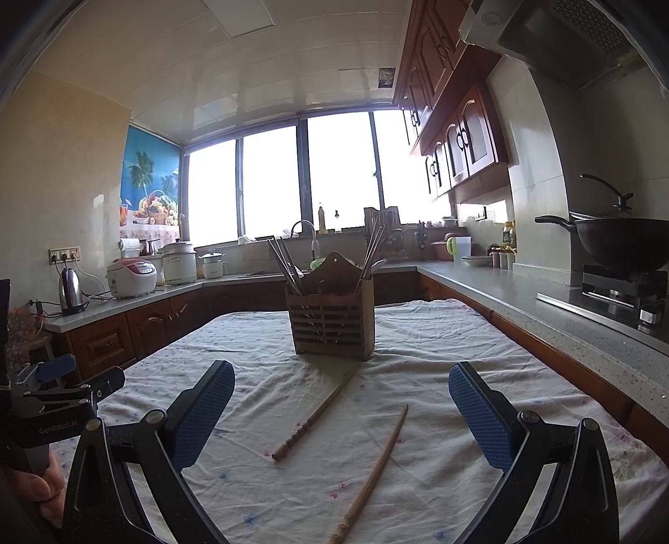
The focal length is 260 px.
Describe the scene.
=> A kitchen is seen from behind a gripper with two blue-padded jaws, facing a surface covered by a pale floral cloth. Two wooden sticks lie on the cloth in front of a slatted holder full of utensils. Counters with appliances run around the room, beneath bright windows and brown wall cabinets.
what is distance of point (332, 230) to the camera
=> 84.2 in
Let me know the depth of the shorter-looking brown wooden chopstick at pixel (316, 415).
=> 10.6 in
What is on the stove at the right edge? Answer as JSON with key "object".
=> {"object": "wok"}
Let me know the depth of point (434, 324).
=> 21.8 in
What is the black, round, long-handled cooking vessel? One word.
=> Wok
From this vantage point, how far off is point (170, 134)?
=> 72.1 in
